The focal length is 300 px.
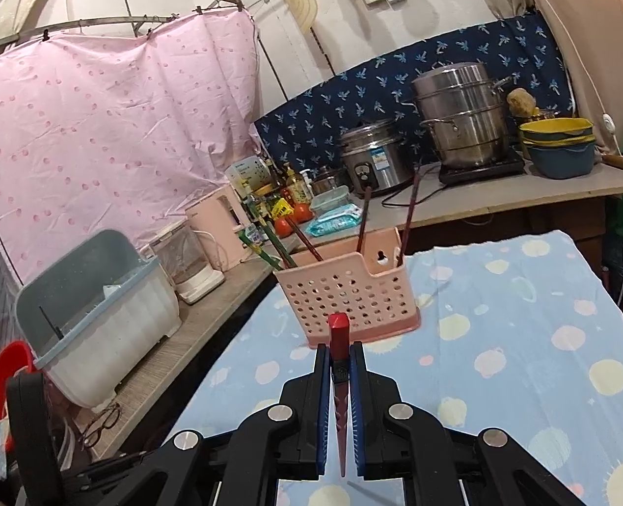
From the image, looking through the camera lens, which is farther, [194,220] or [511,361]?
[194,220]

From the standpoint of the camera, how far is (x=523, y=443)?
0.637ft

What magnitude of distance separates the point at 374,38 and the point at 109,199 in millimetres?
1244

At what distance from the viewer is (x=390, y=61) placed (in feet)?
3.424

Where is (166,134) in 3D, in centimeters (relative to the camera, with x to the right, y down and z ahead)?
(-57.0, -46.7, 102.5)

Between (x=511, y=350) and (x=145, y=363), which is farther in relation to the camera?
(x=145, y=363)

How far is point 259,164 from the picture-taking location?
4.923 feet

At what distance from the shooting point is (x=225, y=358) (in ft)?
1.830

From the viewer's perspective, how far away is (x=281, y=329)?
0.574 m

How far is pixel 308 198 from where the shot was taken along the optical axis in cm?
133.3

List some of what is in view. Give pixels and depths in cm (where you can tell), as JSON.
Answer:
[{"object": "pink perforated utensil holder", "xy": [353, 292], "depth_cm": 42.2}, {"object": "red chopstick", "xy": [339, 341]}, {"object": "grey-lidded dish rack", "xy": [93, 302]}]

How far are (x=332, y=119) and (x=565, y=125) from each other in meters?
0.968

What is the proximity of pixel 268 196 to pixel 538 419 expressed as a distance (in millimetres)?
1237

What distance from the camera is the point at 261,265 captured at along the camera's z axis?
0.854 m

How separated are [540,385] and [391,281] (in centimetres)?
24.0

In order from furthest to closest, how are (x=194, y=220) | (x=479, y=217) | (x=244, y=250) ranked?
1. (x=244, y=250)
2. (x=194, y=220)
3. (x=479, y=217)

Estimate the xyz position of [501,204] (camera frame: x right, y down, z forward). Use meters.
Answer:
(0.451, -0.125, 0.623)

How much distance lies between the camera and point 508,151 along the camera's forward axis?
0.787m
